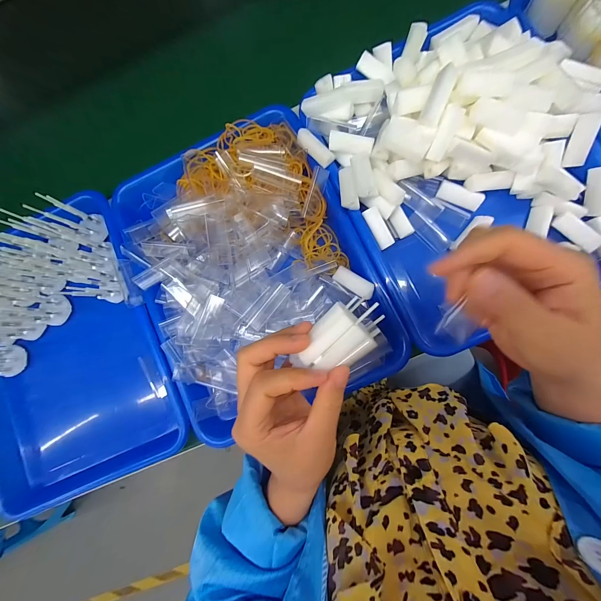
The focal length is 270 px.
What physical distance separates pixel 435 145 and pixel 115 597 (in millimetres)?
1857

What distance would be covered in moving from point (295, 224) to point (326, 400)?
21.1 cm

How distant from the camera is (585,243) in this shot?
27.1cm

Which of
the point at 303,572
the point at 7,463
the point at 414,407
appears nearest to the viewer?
the point at 303,572

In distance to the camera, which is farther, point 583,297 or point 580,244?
point 580,244

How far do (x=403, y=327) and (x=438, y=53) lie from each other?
0.264 meters

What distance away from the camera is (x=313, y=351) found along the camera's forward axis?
18.6 cm

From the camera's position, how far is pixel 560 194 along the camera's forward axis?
0.275 metres

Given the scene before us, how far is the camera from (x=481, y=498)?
17.9cm

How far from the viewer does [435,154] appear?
26.5 centimetres

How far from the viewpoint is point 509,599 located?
0.143 meters

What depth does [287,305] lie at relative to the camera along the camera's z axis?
0.299m

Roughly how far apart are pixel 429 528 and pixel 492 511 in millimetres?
41

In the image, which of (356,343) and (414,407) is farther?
(414,407)

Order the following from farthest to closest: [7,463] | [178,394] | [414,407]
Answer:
[7,463] → [178,394] → [414,407]

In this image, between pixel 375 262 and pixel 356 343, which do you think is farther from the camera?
pixel 375 262

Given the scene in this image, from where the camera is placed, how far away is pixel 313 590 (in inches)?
6.97

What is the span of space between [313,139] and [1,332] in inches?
16.28

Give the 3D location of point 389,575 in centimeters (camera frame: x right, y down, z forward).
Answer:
(5.7, 17.6, 17.2)

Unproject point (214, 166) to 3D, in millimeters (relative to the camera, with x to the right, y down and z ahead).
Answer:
(-98, -153, 305)

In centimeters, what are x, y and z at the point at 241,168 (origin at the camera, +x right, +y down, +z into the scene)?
(-6.6, -14.9, 30.1)

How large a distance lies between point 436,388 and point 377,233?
16.5cm

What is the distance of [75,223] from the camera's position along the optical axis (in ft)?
1.082
